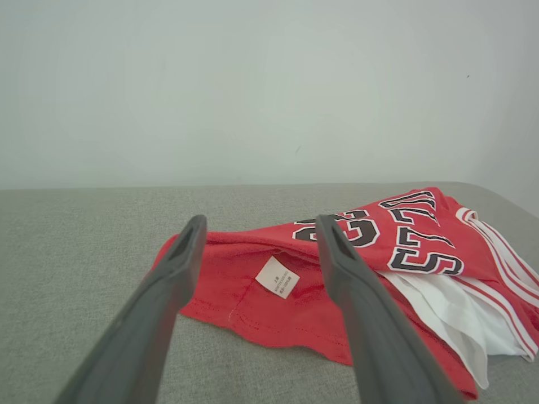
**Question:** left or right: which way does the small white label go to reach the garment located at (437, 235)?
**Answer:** Right

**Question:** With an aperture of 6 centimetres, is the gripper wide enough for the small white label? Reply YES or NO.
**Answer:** YES

